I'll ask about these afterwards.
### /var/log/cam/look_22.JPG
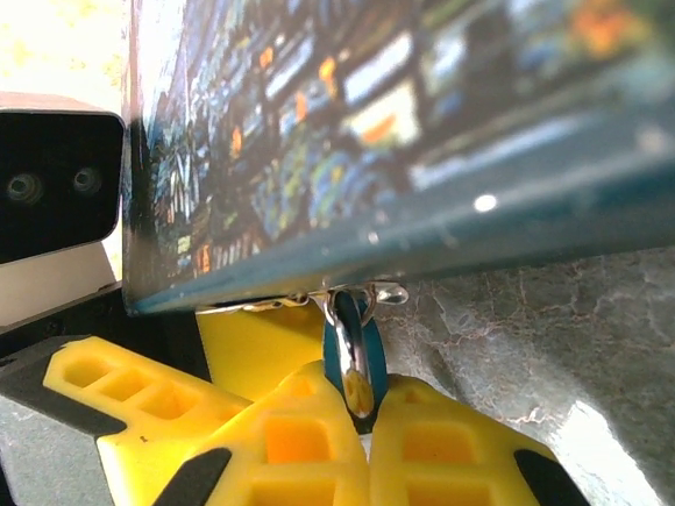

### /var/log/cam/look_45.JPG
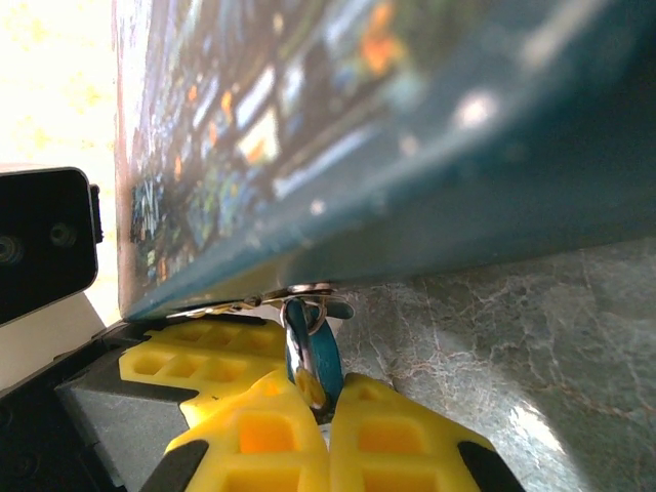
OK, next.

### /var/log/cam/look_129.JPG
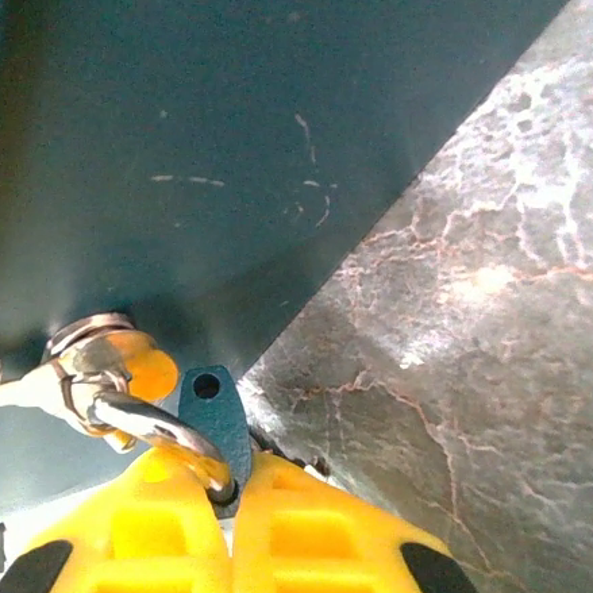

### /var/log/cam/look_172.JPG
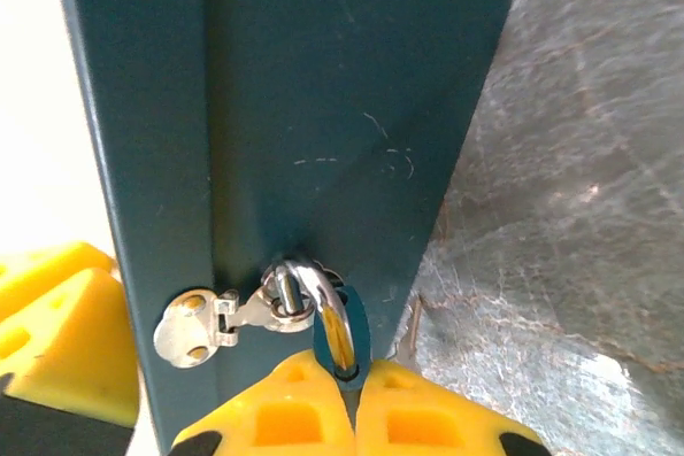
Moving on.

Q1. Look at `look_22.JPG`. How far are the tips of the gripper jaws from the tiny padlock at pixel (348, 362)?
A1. 0.7 inches

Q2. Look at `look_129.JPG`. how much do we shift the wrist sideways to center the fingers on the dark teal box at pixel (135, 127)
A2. left by 0.4 inches

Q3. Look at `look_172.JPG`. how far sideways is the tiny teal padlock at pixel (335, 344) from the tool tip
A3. left by 0.2 inches

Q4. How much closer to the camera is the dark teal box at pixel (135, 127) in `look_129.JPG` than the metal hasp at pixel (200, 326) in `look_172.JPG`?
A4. 1.6 inches

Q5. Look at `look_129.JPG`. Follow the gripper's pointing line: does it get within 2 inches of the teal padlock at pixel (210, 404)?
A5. yes

